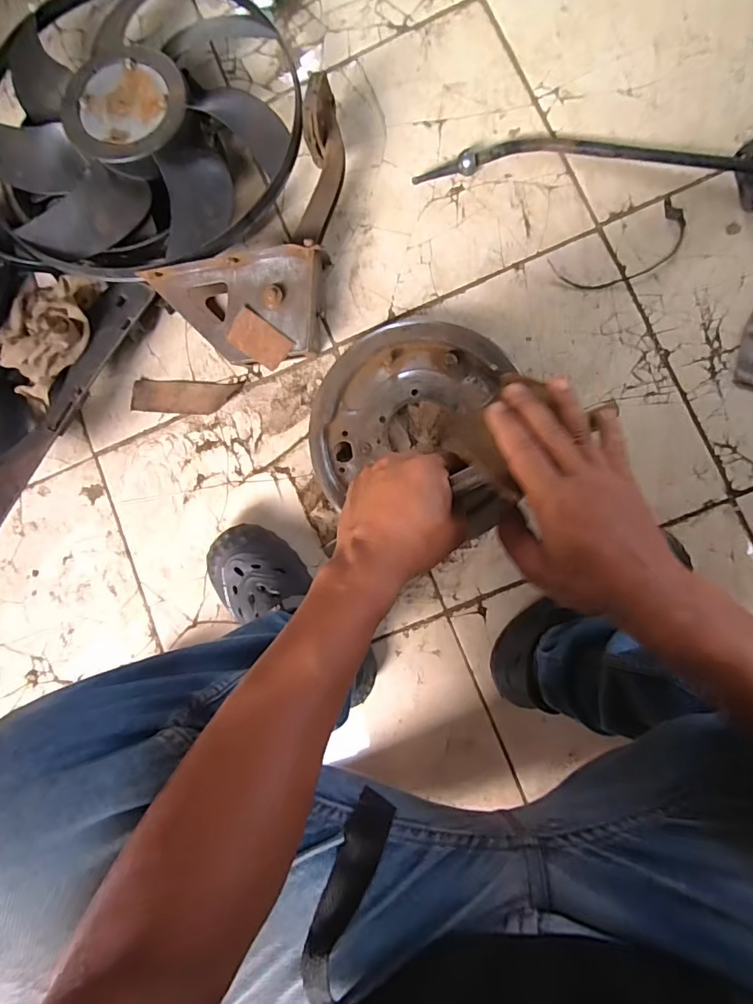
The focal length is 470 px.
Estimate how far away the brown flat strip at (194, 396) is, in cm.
71.3
